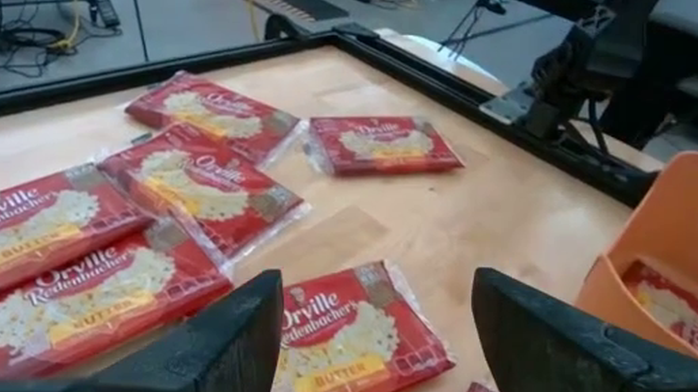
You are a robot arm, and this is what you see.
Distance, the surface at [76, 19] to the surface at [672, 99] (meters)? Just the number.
2.850
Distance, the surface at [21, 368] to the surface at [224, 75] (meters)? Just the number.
0.445
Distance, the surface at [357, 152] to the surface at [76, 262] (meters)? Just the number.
0.286
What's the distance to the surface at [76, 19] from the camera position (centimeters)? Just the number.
250.2
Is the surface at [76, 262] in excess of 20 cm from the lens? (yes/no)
Yes
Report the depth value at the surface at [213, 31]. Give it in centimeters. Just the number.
279.8
